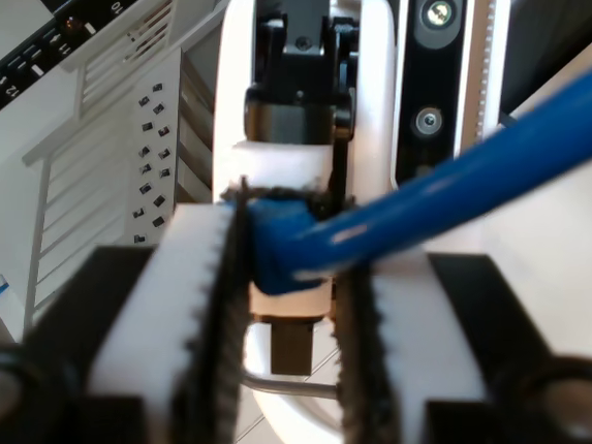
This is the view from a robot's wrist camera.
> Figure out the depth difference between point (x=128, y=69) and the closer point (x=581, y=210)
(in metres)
2.0 m
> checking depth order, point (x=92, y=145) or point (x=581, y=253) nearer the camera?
Point (x=581, y=253)
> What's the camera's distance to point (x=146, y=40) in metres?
3.7 m
